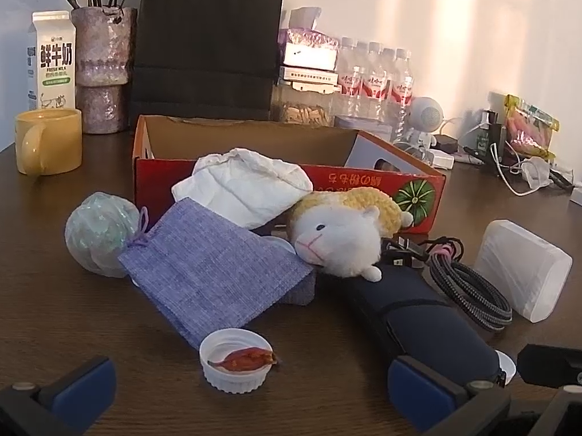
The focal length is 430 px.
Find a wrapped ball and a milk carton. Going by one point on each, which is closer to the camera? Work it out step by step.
Wrapped ball: pixel (101, 233), depth ≈ 29.6 cm
Milk carton: pixel (49, 61), depth ≈ 61.0 cm
Compare the depths: 29.6 < 61.0
Closer to the camera: wrapped ball
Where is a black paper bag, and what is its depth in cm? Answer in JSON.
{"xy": [207, 39], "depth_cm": 68.9}
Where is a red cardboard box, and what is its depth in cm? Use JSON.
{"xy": [372, 179], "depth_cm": 41.4}
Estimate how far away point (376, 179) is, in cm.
41.6
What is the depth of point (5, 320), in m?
0.260
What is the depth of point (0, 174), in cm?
51.5
